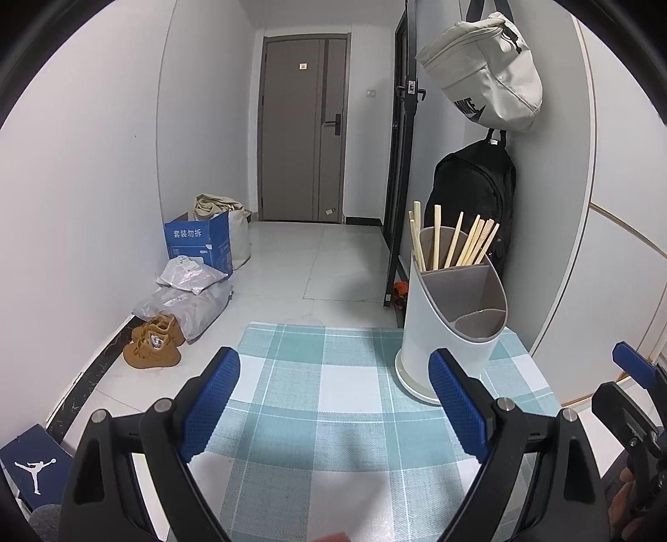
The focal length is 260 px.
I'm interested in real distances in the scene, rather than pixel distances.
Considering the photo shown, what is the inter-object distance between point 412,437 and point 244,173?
8.001ft

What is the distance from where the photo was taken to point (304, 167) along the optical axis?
2257 millimetres

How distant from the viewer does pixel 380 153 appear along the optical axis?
84.37 inches

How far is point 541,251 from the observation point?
13.86 inches

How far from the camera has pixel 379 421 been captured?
9.44 inches

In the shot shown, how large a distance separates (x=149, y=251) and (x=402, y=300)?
120.6 centimetres

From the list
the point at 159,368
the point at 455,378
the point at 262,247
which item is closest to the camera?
the point at 455,378

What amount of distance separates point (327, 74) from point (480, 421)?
2.639 m

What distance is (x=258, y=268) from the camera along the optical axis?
1514 millimetres

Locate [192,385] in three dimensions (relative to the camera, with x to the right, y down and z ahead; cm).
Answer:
(-4.9, 3.5, 7.6)

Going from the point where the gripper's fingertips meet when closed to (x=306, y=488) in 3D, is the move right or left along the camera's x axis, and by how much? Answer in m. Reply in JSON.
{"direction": "left", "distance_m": 0.022}

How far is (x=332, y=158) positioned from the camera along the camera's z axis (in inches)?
86.67

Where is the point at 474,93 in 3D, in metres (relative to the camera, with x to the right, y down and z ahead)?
(0.243, -0.330, 0.298)

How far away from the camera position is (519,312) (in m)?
0.415

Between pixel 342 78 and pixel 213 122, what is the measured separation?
126.8 cm

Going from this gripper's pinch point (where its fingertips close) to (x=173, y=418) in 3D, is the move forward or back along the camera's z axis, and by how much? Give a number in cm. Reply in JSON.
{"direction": "back", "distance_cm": 7.1}

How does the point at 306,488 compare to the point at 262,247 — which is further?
the point at 262,247

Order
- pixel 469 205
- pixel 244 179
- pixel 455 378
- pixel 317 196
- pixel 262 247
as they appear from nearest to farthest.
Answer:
pixel 455 378 < pixel 469 205 < pixel 262 247 < pixel 244 179 < pixel 317 196

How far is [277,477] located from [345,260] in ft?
5.062

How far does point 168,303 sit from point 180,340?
0.184 meters

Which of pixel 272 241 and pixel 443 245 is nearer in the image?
pixel 443 245

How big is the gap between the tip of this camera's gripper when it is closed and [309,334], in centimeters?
23.9

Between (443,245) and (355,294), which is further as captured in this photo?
(355,294)

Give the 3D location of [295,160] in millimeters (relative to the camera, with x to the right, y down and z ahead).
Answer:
(-357, -1186, 2224)

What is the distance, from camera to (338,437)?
22.1cm

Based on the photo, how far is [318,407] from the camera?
0.253 metres

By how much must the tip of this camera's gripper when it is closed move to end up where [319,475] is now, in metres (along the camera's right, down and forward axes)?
(-0.012, 0.133, 0.051)
